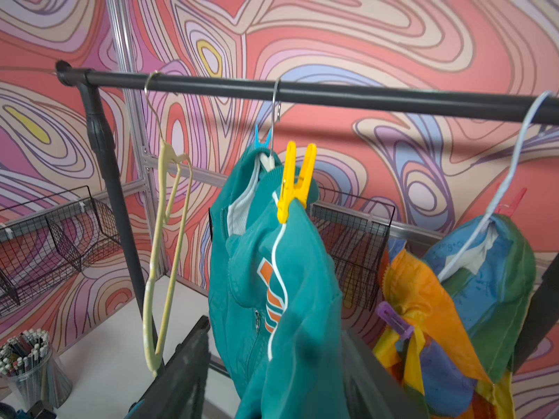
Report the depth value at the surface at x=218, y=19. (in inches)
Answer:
About 21.8 in
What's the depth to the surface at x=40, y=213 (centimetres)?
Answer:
About 57.9 cm
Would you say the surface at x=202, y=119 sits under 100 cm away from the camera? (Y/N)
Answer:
Y
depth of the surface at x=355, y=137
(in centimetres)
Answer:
About 51.2 cm
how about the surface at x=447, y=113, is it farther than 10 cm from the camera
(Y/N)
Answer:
Y
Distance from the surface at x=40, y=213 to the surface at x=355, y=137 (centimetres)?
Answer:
About 79.2 cm
